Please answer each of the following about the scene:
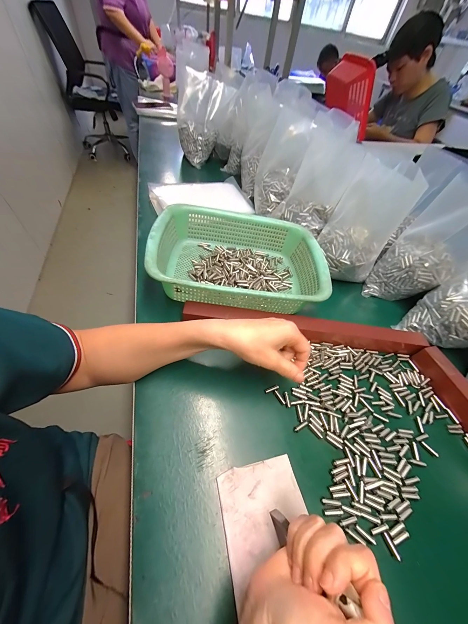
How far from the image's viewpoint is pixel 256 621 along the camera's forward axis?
0.491ft

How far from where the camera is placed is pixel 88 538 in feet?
0.955

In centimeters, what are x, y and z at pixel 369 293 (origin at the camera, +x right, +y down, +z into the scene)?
(28.5, -3.9, 47.4)

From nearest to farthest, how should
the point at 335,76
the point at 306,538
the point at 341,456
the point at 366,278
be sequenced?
the point at 306,538, the point at 341,456, the point at 366,278, the point at 335,76

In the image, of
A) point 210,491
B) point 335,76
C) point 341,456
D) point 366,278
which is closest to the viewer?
point 210,491

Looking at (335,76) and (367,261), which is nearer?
(367,261)

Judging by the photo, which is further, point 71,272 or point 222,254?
point 71,272

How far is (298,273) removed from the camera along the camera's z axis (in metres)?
0.460

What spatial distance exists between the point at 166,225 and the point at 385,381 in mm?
444

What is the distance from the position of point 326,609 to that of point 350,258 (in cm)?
43.5

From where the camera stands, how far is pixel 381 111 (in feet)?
3.711

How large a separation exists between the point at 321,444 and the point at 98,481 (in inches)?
12.87

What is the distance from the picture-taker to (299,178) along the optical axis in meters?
0.457

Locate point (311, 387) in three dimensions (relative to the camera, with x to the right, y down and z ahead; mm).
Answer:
(114, 110, 329)

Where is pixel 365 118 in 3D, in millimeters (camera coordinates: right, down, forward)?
(550, -810, 946)

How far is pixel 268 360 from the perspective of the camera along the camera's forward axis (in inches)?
9.80

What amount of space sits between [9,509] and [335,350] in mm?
409

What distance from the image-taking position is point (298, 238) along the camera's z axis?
47.0 cm

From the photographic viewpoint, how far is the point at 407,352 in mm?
391

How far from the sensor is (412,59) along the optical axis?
0.902 meters

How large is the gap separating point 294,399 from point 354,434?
85mm

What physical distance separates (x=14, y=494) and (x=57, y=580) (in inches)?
5.78
